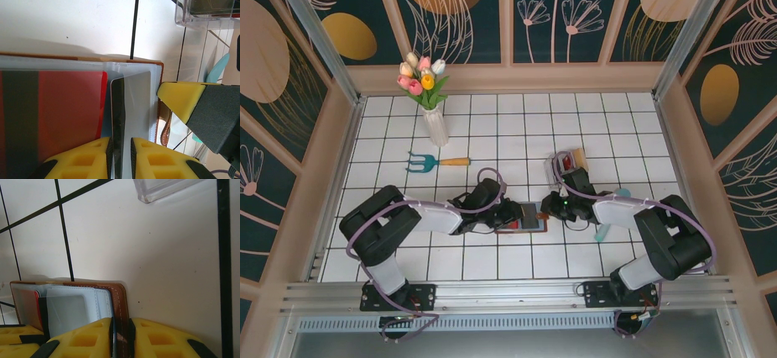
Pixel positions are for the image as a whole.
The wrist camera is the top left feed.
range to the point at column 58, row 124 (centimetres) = 6.8
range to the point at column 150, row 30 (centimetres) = 12.5
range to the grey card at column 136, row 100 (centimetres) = 12.5
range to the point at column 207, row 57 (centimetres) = 28.4
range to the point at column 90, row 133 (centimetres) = 8.2
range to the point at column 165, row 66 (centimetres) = 15.9
